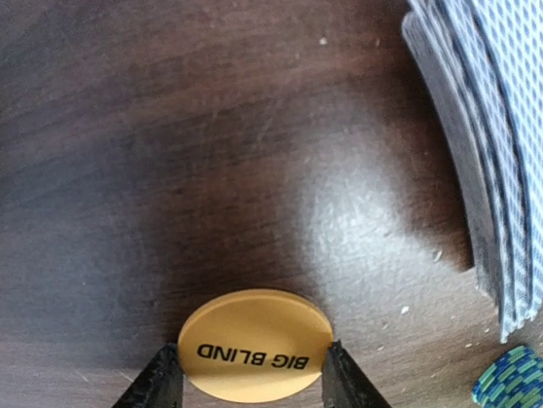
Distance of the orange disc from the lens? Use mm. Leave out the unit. 86
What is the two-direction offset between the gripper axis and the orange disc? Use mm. 0 right, 12 up
